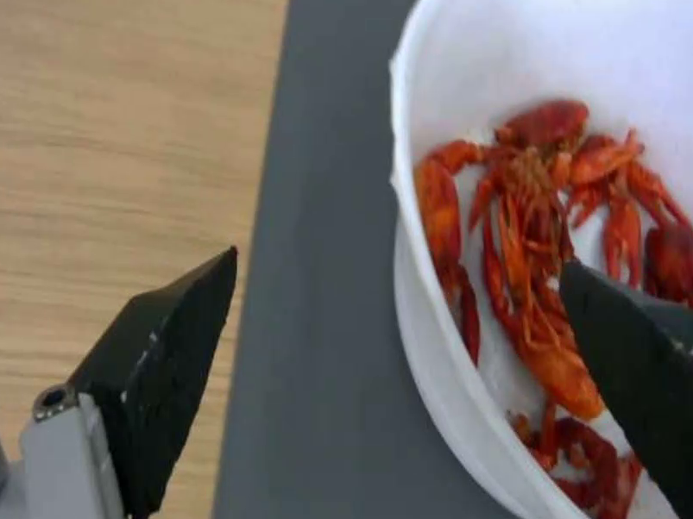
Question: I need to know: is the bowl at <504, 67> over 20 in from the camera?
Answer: Nope.

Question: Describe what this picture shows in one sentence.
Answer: A gripper with two dark fingers is over a white container of red crayfish, which sits on a dark grey surface beside light brown wood.

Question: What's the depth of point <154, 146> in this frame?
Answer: About 10.4 in.

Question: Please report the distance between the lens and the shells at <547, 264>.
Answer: About 8.4 in.

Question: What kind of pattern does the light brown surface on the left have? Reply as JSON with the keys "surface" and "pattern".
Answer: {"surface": "light brown surface on the left", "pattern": "wood grain"}

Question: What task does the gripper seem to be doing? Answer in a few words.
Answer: Picking up crayfish from a container

